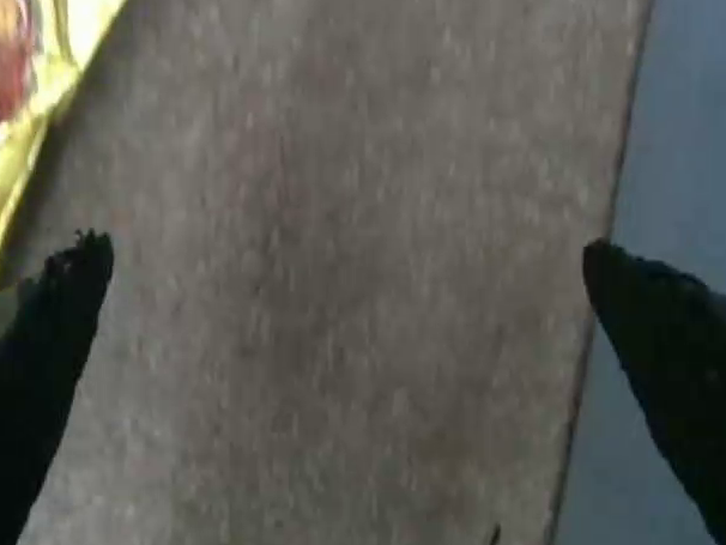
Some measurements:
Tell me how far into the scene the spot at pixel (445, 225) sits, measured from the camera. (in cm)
Somewhere near 18.7 centimeters.
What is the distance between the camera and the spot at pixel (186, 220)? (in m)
The depth is 0.159 meters.
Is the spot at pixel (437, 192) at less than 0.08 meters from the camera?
nope
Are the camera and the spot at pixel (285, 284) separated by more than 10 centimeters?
yep
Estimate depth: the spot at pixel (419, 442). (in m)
0.182 meters or so.
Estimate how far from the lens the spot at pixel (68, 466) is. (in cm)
It's roughly 14.7 centimeters from the lens.
